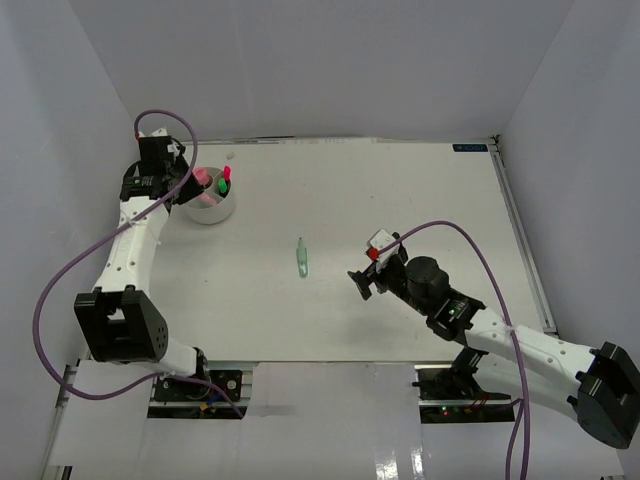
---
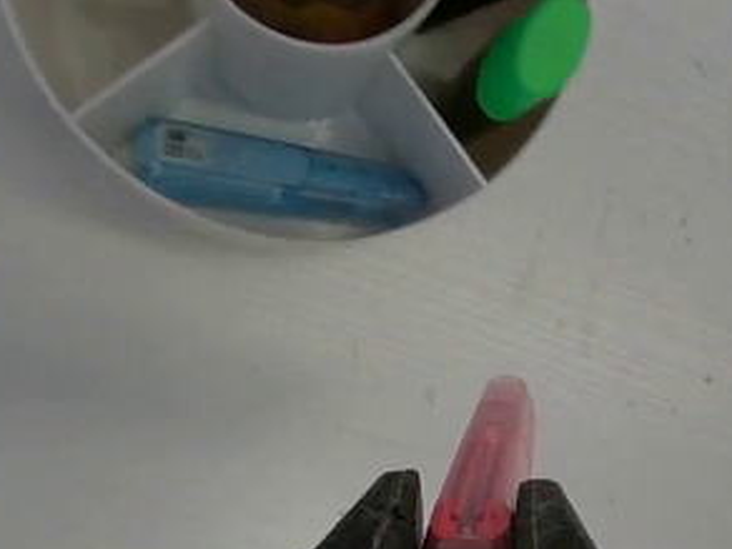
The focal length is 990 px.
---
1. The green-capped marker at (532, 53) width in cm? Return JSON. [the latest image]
{"value_cm": 1.9}
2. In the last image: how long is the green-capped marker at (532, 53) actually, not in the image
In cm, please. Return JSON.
{"value_cm": 3.7}
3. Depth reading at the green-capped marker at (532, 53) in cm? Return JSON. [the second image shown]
{"value_cm": 22.3}
